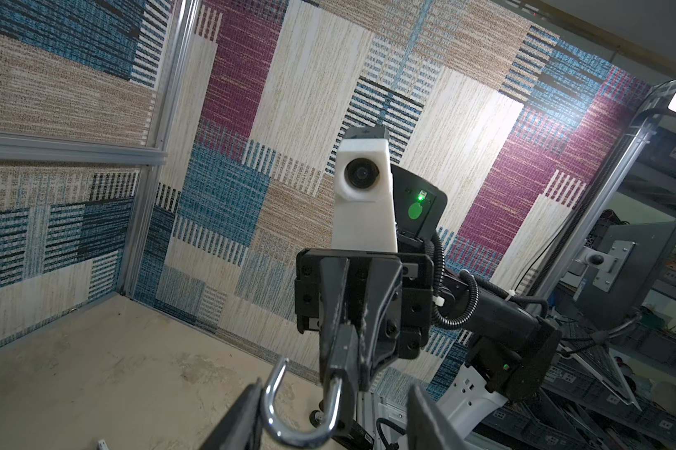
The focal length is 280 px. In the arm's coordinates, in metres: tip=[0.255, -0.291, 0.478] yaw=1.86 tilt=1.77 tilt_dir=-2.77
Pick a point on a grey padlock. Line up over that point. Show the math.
Grey padlock: pixel (345, 344)
Going straight down, the gripper lands at: (328, 411)
Gap right in the picture ≈ 0.005 m
Gap up in the picture ≈ 0.028 m
Picture right, in the arm's axes = (cos(yaw), sin(yaw)) = (cos(1.86), sin(1.86)) = (-0.285, 0.958)
Picture up, in the arm's axes = (-sin(yaw), cos(yaw)) = (-0.958, -0.285)
Move = gap right × picture right + gap up × picture up = 0.005 × (-0.285, 0.958) + 0.028 × (-0.958, -0.285) = (-0.028, -0.003) m
Goal = tip + move = (0.255, -0.291) + (-0.028, -0.003) = (0.227, -0.294) m
Length of the move = √((-0.028)² + (-0.003)²) = 0.028 m
Lined up to begin with (within 0.02 m)? 0.028 ≥ 0.02, so no
